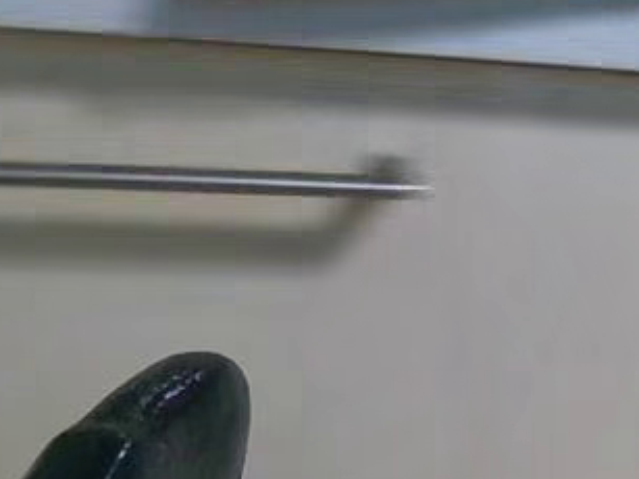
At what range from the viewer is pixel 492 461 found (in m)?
0.469

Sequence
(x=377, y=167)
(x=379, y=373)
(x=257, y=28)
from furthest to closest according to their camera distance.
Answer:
1. (x=379, y=373)
2. (x=377, y=167)
3. (x=257, y=28)

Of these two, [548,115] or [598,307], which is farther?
[598,307]

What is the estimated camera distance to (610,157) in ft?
1.251

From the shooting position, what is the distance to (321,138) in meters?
0.364

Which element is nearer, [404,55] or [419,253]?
[404,55]

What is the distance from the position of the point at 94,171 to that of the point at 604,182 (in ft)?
0.728

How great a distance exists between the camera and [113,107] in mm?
349

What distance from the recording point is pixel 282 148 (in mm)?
364

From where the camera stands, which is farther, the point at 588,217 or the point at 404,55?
the point at 588,217

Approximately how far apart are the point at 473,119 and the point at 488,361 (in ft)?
0.440

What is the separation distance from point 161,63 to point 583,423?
0.296m

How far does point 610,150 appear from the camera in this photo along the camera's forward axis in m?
0.380

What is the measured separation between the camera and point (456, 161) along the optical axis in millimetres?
375

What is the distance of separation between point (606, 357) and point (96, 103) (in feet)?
0.921

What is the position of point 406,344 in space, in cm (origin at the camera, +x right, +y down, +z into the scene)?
(4.4, 5.3, 42.1)

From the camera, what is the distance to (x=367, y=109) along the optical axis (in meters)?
0.358

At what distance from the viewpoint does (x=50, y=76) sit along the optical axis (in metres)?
0.344

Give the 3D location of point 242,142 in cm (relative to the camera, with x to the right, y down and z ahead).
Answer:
(-3.0, -3.8, 36.0)

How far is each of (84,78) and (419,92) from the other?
12.9cm

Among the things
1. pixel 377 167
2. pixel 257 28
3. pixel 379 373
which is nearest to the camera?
pixel 257 28

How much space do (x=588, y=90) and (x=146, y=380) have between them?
0.315 meters

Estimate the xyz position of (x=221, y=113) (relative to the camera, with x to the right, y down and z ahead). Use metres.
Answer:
(-0.037, -0.049, 0.352)
